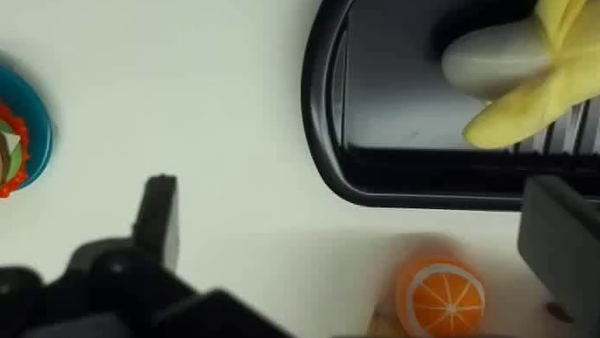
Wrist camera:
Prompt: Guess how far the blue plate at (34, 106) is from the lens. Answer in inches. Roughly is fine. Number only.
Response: 16

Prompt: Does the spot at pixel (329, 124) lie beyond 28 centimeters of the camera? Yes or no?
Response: yes

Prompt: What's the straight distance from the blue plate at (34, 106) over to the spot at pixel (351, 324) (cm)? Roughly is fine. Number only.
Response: 27

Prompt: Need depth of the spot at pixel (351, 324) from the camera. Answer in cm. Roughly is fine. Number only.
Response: 48

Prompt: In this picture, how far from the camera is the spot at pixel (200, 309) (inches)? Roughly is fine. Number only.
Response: 4

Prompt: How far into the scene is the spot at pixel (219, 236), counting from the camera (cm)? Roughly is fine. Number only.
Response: 45

